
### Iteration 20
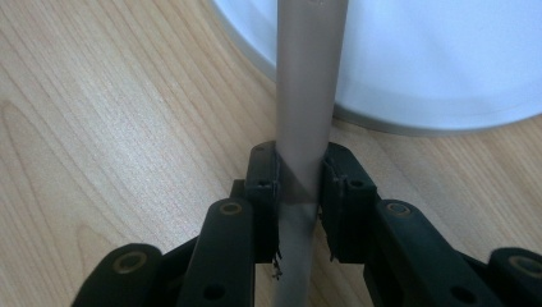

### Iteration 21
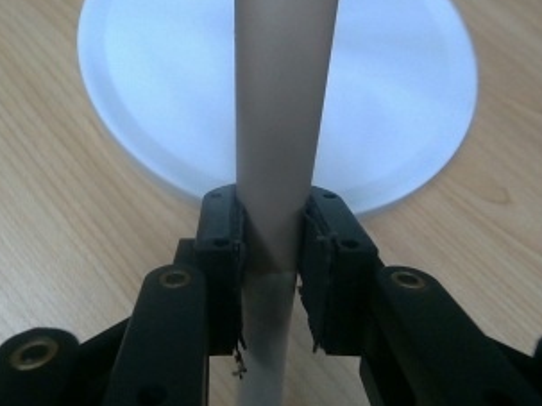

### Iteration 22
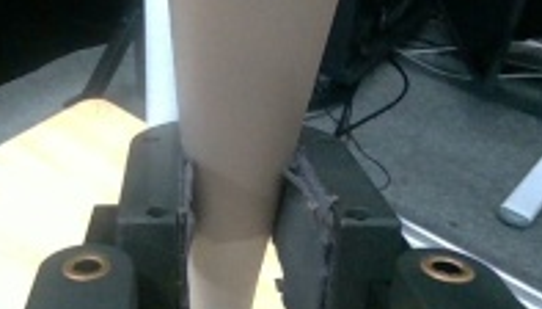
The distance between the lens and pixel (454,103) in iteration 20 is 11.3 centimeters.
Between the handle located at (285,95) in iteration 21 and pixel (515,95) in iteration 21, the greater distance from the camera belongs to pixel (515,95) in iteration 21.
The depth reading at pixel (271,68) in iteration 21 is 7.0 centimeters.
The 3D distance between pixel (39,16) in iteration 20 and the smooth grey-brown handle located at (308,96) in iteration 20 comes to 12.4 centimeters.
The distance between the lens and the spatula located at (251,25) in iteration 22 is 7.1 centimeters.
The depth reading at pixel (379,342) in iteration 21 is 7.5 centimeters.
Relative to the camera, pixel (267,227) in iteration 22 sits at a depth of 9.8 centimeters.
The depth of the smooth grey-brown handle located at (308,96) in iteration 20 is 7.4 centimeters.
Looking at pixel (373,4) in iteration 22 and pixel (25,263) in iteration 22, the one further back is pixel (373,4) in iteration 22.
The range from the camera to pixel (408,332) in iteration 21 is 6.1 centimeters.
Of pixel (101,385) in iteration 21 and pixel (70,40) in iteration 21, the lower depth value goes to pixel (101,385) in iteration 21.
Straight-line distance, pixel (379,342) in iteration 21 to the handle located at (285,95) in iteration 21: 4.9 centimeters.
